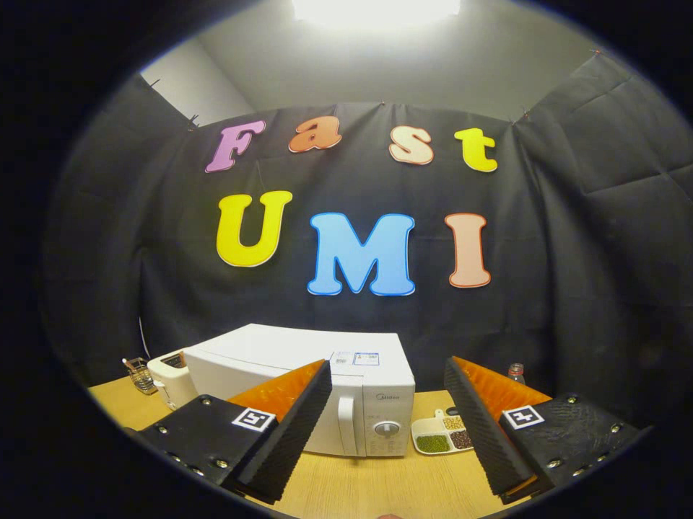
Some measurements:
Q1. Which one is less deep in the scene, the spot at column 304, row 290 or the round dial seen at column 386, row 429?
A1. the round dial seen at column 386, row 429

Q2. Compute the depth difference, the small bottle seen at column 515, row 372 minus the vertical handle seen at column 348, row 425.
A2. approx. 4.4 centimetres

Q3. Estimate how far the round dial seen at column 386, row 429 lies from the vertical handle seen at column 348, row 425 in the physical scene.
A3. approx. 6.1 centimetres

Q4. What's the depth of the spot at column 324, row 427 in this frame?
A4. approx. 25.9 centimetres

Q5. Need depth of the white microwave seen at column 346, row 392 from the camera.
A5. approx. 25.9 centimetres

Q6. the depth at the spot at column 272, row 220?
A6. approx. 79.9 centimetres

